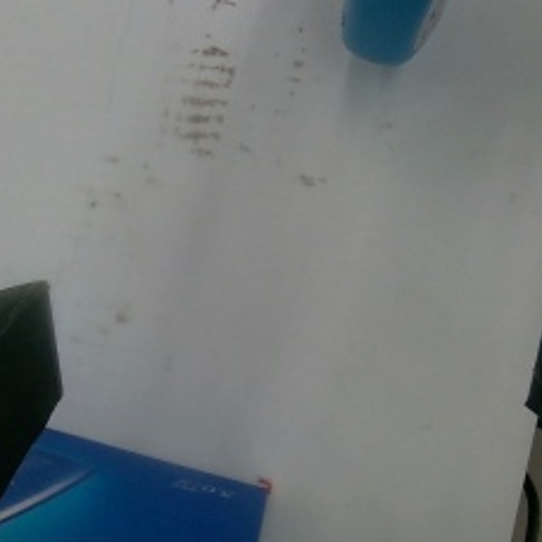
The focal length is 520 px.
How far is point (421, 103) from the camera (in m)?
0.316
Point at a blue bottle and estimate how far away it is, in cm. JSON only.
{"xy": [388, 27], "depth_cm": 24.7}
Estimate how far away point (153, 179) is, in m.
0.330
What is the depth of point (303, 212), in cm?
31.9
